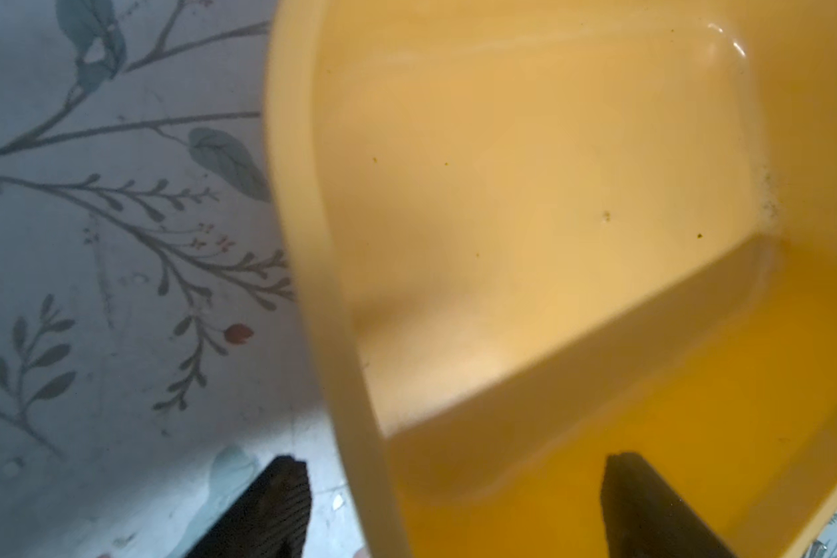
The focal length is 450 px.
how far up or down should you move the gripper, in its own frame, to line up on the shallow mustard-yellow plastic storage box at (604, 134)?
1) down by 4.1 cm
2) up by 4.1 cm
2)

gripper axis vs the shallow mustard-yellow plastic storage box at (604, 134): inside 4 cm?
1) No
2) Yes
1)

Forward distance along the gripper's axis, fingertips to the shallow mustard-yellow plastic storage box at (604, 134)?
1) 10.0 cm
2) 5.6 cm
1)

